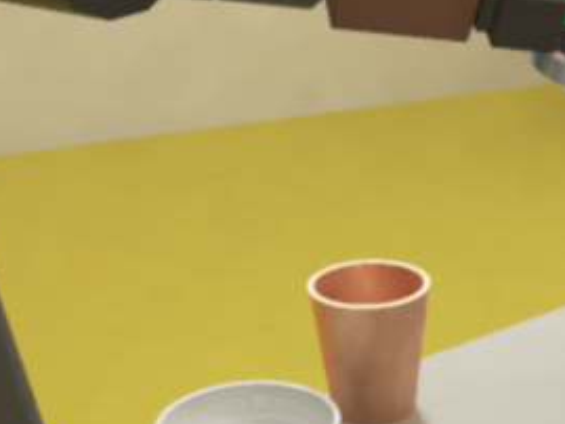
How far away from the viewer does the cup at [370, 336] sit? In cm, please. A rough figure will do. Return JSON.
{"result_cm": 92}
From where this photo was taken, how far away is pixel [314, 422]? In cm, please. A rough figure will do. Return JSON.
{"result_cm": 91}
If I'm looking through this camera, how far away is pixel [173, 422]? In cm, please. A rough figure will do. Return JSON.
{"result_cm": 90}
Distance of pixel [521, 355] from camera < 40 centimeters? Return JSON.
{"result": false}
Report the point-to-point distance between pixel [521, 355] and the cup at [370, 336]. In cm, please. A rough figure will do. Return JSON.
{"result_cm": 15}
